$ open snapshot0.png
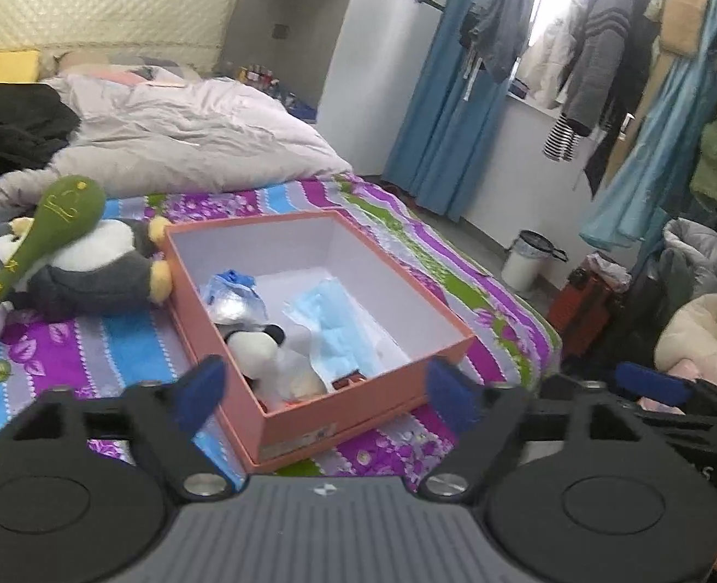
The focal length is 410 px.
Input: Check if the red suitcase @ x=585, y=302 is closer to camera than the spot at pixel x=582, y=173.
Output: Yep.
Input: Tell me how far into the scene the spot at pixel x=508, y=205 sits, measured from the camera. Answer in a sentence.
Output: From the viewpoint of this photo, the spot at pixel x=508, y=205 is 2.375m away.
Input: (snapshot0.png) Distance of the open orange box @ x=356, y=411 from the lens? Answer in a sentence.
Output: Seen from the camera, the open orange box @ x=356, y=411 lies at a depth of 0.436m.
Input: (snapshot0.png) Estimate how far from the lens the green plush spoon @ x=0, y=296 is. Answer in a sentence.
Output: The green plush spoon @ x=0, y=296 appears at a camera distance of 0.359m.
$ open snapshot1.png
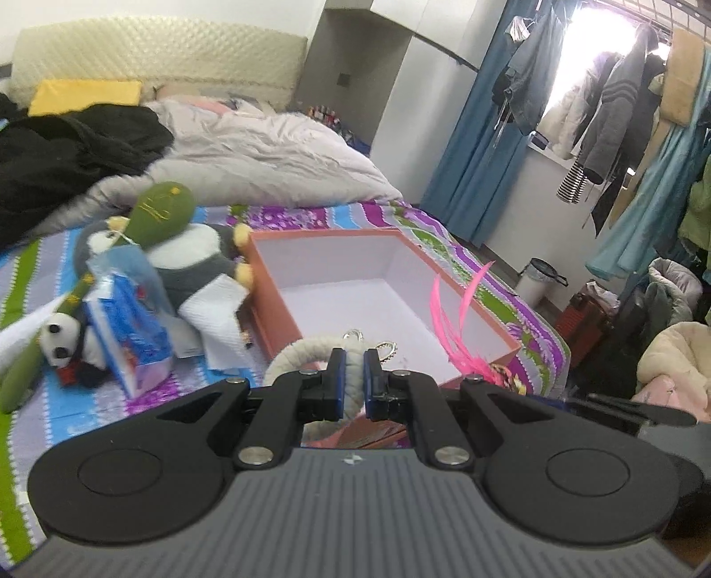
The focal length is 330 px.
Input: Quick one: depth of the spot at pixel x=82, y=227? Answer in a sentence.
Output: The spot at pixel x=82, y=227 has a depth from the camera of 0.495m.
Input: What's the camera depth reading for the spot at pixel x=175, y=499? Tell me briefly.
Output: The depth of the spot at pixel x=175, y=499 is 0.042m.
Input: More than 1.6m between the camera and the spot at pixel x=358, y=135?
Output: Yep.
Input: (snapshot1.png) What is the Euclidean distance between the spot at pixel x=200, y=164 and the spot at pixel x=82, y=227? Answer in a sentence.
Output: The spot at pixel x=82, y=227 lies at a distance from the spot at pixel x=200, y=164 of about 0.319m.
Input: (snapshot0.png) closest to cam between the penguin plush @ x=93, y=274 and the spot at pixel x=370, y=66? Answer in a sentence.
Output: In the depth comparison of the penguin plush @ x=93, y=274 and the spot at pixel x=370, y=66, the closer one is the penguin plush @ x=93, y=274.
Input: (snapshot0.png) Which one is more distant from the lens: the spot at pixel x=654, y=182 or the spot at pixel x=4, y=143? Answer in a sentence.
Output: From the camera's viewpoint, the farther of the spot at pixel x=654, y=182 and the spot at pixel x=4, y=143 is the spot at pixel x=654, y=182.
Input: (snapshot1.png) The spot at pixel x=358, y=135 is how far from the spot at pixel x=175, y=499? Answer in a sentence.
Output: From the spot at pixel x=175, y=499 to the spot at pixel x=358, y=135 it is 2.264m.
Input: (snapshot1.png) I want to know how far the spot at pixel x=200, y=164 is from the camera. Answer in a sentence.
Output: The range from the camera to the spot at pixel x=200, y=164 is 0.695m.
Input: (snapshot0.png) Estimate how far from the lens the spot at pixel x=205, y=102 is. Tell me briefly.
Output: The spot at pixel x=205, y=102 is at a depth of 1.163m.
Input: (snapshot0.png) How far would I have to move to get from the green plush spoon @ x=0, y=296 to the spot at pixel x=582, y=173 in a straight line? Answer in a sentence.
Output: As the crow flies, the green plush spoon @ x=0, y=296 to the spot at pixel x=582, y=173 is 2.437m.
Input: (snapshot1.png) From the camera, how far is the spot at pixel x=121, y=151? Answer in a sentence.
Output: The distance between the lens and the spot at pixel x=121, y=151 is 0.577m.
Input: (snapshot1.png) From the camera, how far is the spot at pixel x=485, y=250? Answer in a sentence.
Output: In camera coordinates, the spot at pixel x=485, y=250 has a depth of 2.463m.
